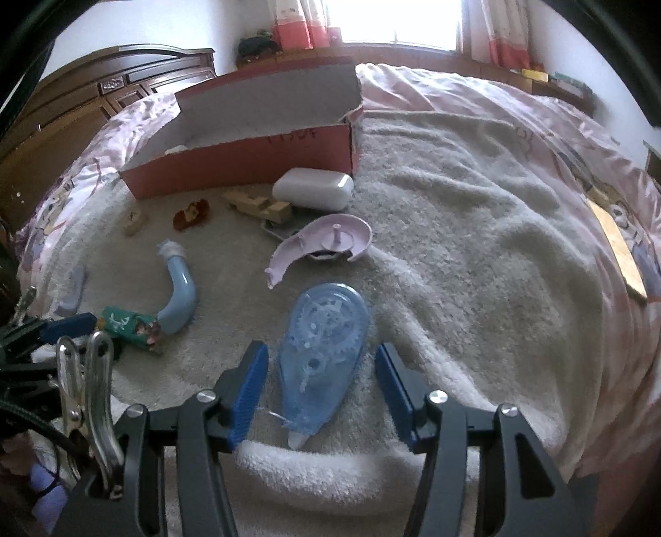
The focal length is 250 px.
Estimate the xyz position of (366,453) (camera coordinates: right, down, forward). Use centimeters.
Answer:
(2.1, 7.8, 9.5)

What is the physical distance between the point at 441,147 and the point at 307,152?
0.497ft

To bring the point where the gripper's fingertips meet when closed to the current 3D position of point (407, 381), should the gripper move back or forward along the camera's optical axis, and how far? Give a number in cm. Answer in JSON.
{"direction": "back", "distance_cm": 4.5}

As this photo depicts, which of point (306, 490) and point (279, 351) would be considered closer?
point (306, 490)

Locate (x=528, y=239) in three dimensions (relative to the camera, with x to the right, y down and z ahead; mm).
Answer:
(142, -29, 128)

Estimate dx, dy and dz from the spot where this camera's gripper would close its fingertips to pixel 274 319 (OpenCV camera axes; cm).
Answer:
(-2.7, -1.5, 1.0)

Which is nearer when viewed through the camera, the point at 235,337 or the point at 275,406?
the point at 275,406

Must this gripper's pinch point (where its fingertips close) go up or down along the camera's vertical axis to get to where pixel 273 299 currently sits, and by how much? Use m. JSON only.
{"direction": "up", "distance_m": 0.026}

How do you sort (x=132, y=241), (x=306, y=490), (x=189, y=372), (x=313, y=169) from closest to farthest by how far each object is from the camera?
(x=306, y=490) → (x=189, y=372) → (x=313, y=169) → (x=132, y=241)

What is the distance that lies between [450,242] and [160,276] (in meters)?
0.214

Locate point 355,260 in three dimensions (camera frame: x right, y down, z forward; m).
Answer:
(0.022, -0.013, 0.153)

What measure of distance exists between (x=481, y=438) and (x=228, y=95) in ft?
1.394

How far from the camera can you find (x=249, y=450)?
0.087 metres

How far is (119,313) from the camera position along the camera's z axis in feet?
0.467

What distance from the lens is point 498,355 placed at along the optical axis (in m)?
0.108

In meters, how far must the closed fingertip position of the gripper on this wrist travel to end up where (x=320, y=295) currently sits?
0.030

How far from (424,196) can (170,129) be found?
36.2 centimetres

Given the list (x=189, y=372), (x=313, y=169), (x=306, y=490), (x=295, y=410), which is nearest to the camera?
(x=306, y=490)

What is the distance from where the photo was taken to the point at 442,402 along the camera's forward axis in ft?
0.230

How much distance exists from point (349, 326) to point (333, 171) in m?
0.120

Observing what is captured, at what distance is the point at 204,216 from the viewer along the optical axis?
0.647 ft

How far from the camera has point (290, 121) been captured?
0.293 m

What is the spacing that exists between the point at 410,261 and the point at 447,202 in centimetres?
7.0

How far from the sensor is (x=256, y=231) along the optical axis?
0.180 m

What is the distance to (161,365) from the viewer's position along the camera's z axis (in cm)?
13.0

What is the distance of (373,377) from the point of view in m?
0.115

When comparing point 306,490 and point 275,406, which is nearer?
point 306,490
